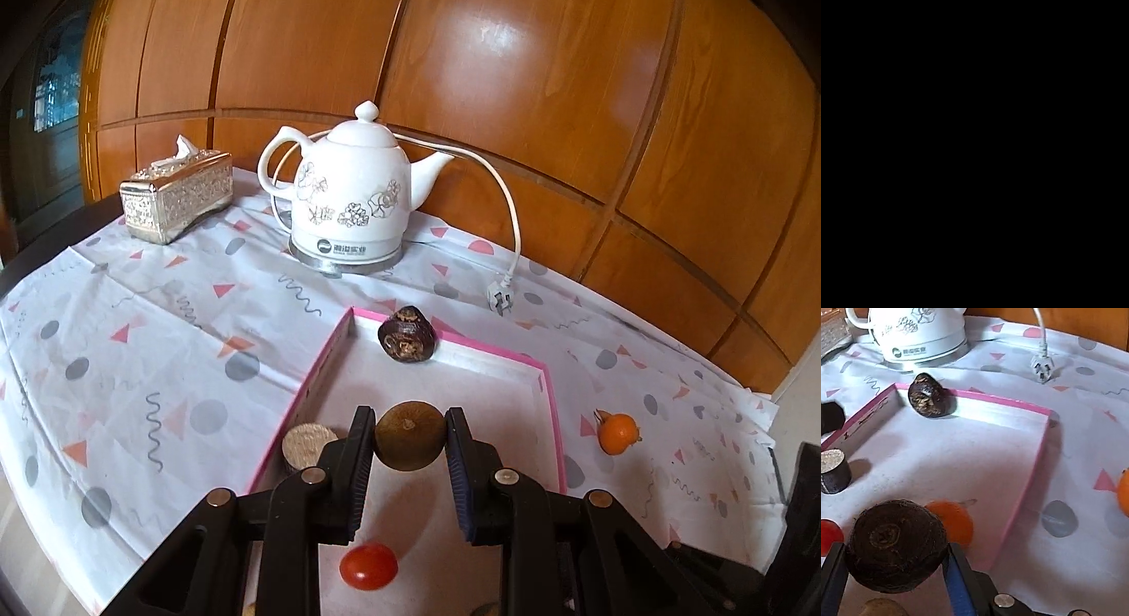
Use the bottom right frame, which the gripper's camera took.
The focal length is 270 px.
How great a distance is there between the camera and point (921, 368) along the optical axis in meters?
0.38

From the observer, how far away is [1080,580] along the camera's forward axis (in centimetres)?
16.3

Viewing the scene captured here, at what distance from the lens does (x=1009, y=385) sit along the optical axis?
308 mm

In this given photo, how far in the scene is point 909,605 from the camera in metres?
0.15

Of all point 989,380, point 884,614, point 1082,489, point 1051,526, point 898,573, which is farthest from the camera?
point 989,380

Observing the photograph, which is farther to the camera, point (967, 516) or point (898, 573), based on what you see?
point (967, 516)

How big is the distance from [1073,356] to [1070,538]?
0.31 metres

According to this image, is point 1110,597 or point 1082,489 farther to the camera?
point 1082,489

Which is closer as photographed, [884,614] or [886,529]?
[886,529]

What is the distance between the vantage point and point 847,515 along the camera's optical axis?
0.20 meters

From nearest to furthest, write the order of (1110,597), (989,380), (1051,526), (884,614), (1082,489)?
(884,614)
(1110,597)
(1051,526)
(1082,489)
(989,380)

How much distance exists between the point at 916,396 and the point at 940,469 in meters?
0.09

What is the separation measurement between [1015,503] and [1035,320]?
35.8 centimetres

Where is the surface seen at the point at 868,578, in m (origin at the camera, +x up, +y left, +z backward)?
(-0.046, 0.040, -0.093)

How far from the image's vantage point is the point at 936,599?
154mm

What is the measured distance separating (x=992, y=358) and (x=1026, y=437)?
19.0 cm

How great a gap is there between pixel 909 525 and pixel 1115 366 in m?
0.40

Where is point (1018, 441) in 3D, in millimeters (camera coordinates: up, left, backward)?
(19, -41, -253)

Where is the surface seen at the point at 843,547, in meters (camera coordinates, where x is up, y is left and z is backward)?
(-0.036, 0.053, -0.098)

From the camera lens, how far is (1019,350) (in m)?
0.41

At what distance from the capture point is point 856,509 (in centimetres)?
20.6

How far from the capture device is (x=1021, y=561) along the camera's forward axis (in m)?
0.17

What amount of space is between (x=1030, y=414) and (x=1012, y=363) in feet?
0.54
